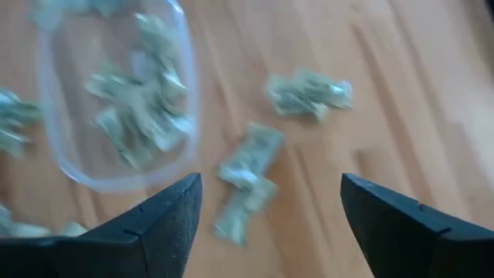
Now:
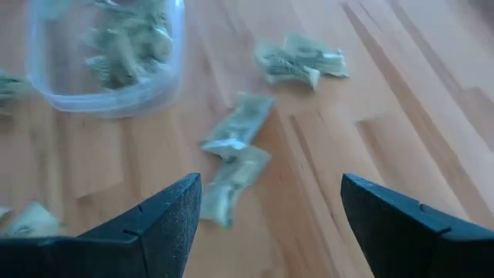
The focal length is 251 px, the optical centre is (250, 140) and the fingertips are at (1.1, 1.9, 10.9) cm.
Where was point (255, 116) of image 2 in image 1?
[265, 148]
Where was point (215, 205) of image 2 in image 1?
[231, 228]
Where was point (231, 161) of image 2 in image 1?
[244, 191]
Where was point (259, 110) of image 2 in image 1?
[269, 143]
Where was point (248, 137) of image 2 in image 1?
[259, 169]
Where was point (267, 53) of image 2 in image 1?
[278, 86]
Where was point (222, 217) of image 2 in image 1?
[237, 239]
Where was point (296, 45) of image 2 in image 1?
[306, 78]
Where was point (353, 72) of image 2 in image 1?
[356, 103]
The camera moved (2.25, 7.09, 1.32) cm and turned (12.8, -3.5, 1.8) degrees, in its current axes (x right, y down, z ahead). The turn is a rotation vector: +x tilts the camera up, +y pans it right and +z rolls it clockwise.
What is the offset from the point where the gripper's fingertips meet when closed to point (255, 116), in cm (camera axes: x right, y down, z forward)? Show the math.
Same point in image 1: (265, 148)
Lens distortion: small
With the camera's turn undone = (265, 148) rotated by (-12.8, 3.5, -1.8) degrees = (282, 205)
Shift in y = 205 - 116 = 89 px
Pixels from centre = 205 - 140 = 65 px
Depth = (focal length × move down - pixels from centre × move ahead) / shift = (251 × 7.09 - 65 × 1.32) / 89 = (1779.59 - 85.8) / 89 = 1693.79 / 89 = 19.0 cm
Right of the camera = (x - centre x) × depth / focal length = (255 - 250) × 19.0 / 251 = 0.4 cm
Down from the camera = (y - centre y) × depth / focal length = (116 - 140) × 19.0 / 251 = -1.8 cm
Offset = (right, down, depth) - fingertips = (0.4, -1.8, 19.0) - (1.1, 1.9, 10.9) = (-0.7, -3.7, 8.1) cm
Would closing now pinch that exact spot? no
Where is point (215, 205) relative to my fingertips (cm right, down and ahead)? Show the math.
Same point in image 1: (231, 228)
Lens distortion: small
With the camera's turn undone = (231, 228) rotated by (-12.8, 3.5, -1.8) degrees = (249, 298)
Shift in y = 298 - 205 = 93 px
Pixels from centre = 298 - 140 = 158 px
Depth = (focal length × move down - pixels from centre × move ahead) / shift = (251 × 7.09 - 158 × 1.32) / 93 = (1779.59 - 208.56) / 93 = 1571.03 / 93 = 16.9 cm
Right of the camera = (x - centre x) × depth / focal length = (215 - 250) × 16.9 / 251 = -2.4 cm
Down from the camera = (y - centre y) × depth / focal length = (205 - 140) × 16.9 / 251 = 4.4 cm
Offset = (right, down, depth) - fingertips = (-2.4, 4.4, 16.9) - (1.1, 1.9, 10.9) = (-3.5, 2.5, 6.0) cm
Would closing now pinch that exact spot? no
